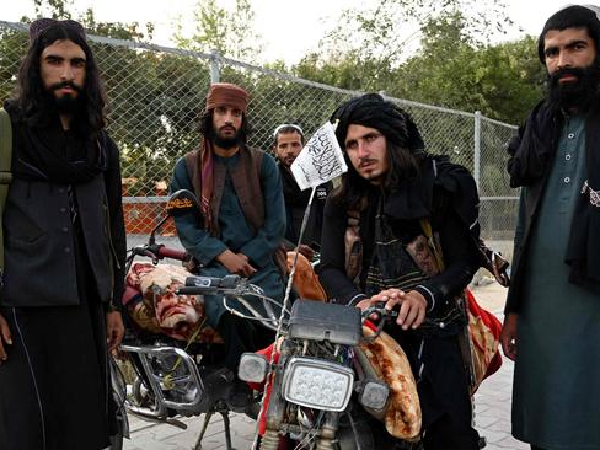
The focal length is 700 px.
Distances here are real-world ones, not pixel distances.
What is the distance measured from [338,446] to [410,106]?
6.41m

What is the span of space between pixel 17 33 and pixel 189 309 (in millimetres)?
2169

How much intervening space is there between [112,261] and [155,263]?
720mm

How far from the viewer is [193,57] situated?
5138mm

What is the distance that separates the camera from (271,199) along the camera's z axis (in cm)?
395

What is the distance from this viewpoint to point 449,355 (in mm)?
2604

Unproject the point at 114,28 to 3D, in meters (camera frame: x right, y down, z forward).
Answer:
(-2.99, -3.18, 11.53)

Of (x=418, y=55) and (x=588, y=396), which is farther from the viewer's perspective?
(x=418, y=55)

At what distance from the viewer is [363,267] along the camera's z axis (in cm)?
281

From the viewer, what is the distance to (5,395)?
8.44 ft

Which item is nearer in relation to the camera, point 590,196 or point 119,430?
point 590,196

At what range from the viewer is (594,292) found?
244cm

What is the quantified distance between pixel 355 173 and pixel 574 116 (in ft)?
2.80

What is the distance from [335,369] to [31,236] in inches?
49.0

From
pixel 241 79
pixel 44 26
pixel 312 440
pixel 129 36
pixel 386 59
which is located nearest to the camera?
pixel 312 440

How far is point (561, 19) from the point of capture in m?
2.52

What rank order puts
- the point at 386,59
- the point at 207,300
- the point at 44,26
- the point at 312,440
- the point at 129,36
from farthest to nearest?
the point at 386,59 > the point at 129,36 > the point at 207,300 > the point at 44,26 > the point at 312,440

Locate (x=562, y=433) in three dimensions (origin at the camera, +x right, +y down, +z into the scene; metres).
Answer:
(0.96, 0.76, 2.54)

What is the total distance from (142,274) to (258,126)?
2819mm

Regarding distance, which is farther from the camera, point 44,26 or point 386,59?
point 386,59

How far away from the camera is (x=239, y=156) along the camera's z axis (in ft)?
13.0

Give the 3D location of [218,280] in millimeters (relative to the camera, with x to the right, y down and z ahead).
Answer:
(-308, 211, 2670)

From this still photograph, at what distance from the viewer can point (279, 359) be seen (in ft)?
7.12
